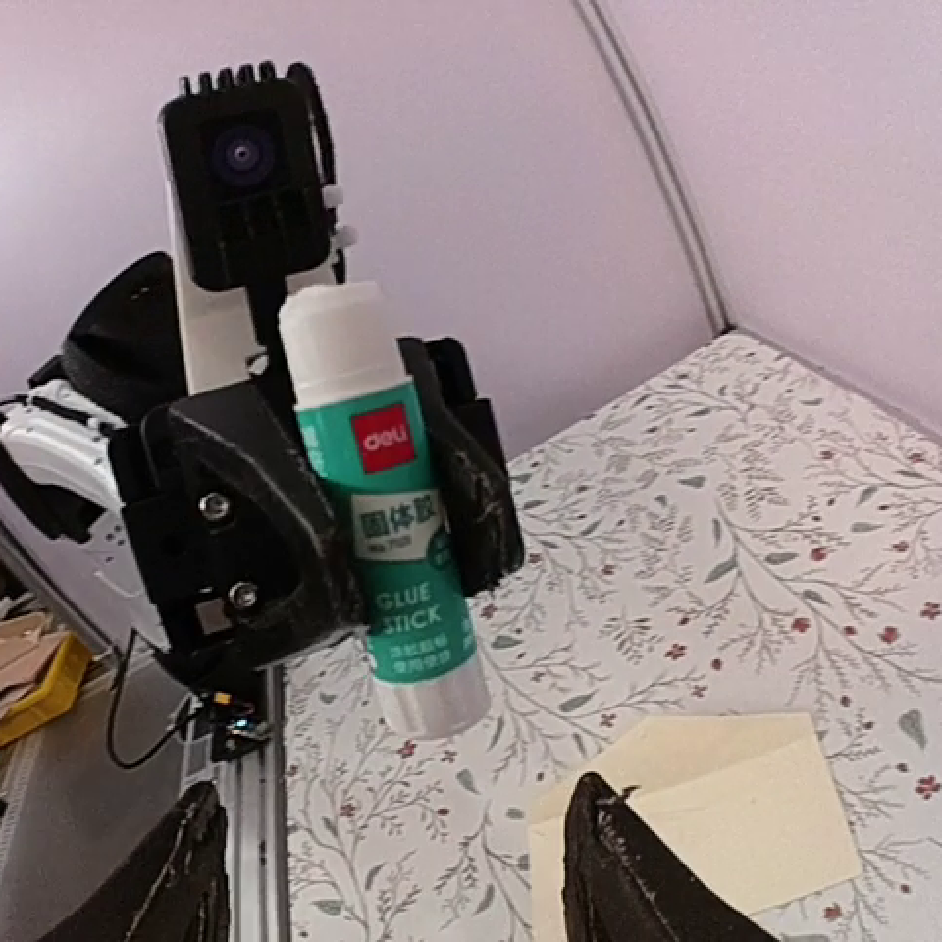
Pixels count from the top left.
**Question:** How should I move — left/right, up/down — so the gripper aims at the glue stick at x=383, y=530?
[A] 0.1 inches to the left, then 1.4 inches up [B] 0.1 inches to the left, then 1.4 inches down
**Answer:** [A]

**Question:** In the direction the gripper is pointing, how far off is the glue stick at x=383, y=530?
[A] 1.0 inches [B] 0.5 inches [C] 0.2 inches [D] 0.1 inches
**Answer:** [A]

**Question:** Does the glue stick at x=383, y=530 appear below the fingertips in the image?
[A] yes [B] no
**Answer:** [B]

